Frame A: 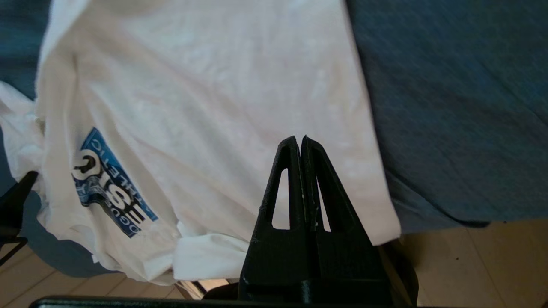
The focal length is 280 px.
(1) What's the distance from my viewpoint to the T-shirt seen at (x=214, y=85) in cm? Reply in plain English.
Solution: The distance from the camera to the T-shirt seen at (x=214, y=85) is 22.0cm.
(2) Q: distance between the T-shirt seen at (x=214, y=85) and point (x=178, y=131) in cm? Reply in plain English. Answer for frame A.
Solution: The distance separating the T-shirt seen at (x=214, y=85) and point (x=178, y=131) is roughly 6.2cm.
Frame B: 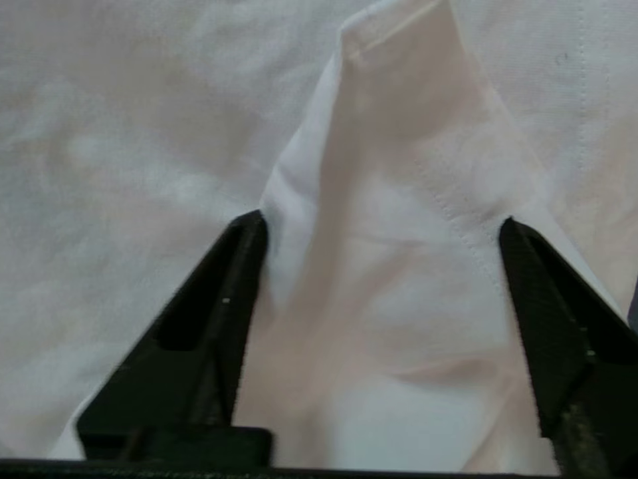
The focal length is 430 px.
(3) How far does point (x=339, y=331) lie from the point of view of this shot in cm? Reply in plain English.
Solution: Relative to the camera, point (x=339, y=331) sits at a depth of 12.3cm.
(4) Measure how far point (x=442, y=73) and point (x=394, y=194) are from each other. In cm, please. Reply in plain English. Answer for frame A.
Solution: The distance of point (x=442, y=73) from point (x=394, y=194) is about 9.5cm.
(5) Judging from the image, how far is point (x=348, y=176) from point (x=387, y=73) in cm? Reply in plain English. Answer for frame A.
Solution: Going straight from point (x=348, y=176) to point (x=387, y=73) covers 7.9cm.
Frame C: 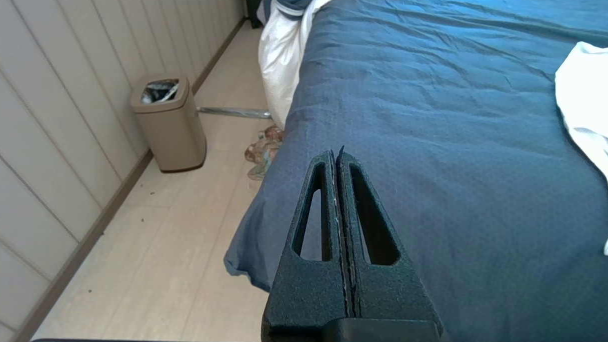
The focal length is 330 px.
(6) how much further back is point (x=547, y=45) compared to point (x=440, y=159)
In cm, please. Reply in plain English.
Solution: In this image, point (x=547, y=45) is behind point (x=440, y=159) by roughly 19.9cm.
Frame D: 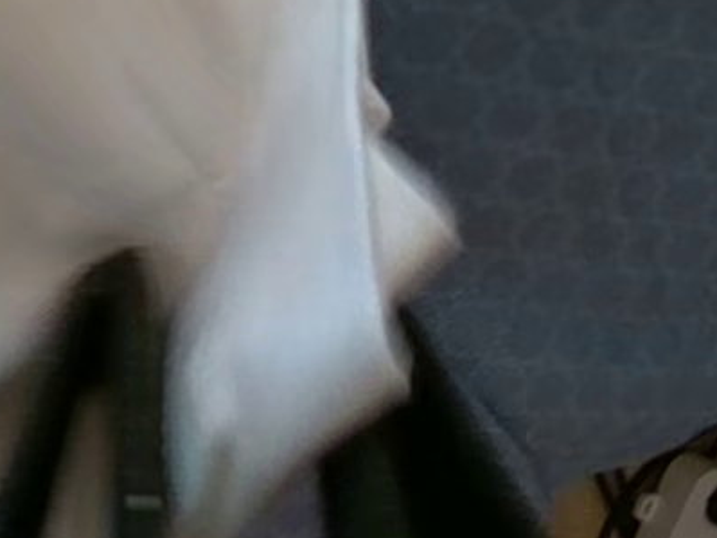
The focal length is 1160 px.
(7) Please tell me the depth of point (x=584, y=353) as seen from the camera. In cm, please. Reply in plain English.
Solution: The distance between the camera and point (x=584, y=353) comes out to 16.2cm.
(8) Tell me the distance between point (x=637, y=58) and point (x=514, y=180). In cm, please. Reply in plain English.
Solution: Point (x=637, y=58) and point (x=514, y=180) are 1.9cm apart.
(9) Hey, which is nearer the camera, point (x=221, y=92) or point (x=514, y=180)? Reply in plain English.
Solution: In the depth comparison of point (x=221, y=92) and point (x=514, y=180), the closer one is point (x=221, y=92).
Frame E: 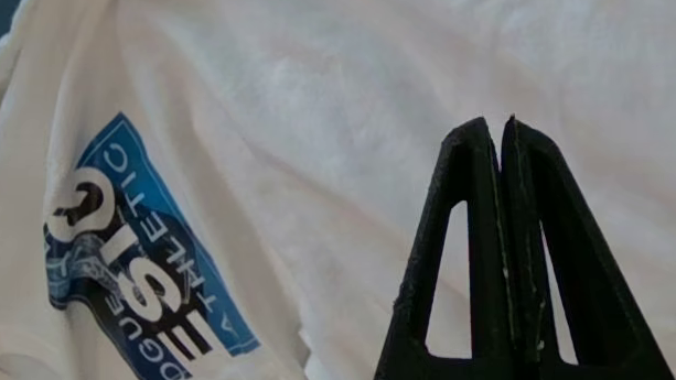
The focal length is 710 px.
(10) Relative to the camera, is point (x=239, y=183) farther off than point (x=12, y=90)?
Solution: no
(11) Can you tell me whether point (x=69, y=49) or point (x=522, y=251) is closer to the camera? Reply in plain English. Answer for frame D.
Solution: Of point (x=69, y=49) and point (x=522, y=251), the shallower in depth is point (x=69, y=49).
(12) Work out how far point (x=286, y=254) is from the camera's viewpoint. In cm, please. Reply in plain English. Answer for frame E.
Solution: From the lens, point (x=286, y=254) is about 32.9cm away.
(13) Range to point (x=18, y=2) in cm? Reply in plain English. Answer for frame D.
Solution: Along the camera's viewing axis, point (x=18, y=2) is 10.3cm out.
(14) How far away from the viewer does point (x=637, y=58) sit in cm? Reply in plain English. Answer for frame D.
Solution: Looking through the camera, point (x=637, y=58) is about 14.3cm away.
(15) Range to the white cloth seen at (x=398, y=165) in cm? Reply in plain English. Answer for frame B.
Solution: The camera sees the white cloth seen at (x=398, y=165) at a depth of 11.4cm.
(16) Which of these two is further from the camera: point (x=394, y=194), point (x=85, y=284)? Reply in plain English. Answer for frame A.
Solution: In terms of distance to the camera, between point (x=394, y=194) and point (x=85, y=284) the larger belongs to point (x=85, y=284).
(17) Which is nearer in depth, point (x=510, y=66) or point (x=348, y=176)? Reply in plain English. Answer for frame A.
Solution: Of point (x=510, y=66) and point (x=348, y=176), nearest the camera position is point (x=510, y=66).
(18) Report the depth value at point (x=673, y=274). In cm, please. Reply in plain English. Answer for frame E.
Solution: The depth of point (x=673, y=274) is 23.2cm.
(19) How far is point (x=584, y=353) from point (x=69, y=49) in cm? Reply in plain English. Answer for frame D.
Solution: A straight line from point (x=584, y=353) to point (x=69, y=49) would be 8.6cm long.
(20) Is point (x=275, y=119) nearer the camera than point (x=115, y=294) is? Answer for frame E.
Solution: yes
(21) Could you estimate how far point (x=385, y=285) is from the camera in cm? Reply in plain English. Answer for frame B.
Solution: From where the picture was taken, point (x=385, y=285) is about 12.5cm away.
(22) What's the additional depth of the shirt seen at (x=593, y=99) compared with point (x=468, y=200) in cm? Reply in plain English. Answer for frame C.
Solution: From the camera, the shirt seen at (x=593, y=99) is more distant than point (x=468, y=200) by 7.5cm.
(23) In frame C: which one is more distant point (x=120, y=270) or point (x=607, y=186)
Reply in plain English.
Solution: In terms of distance to the camera, between point (x=120, y=270) and point (x=607, y=186) the larger belongs to point (x=120, y=270).
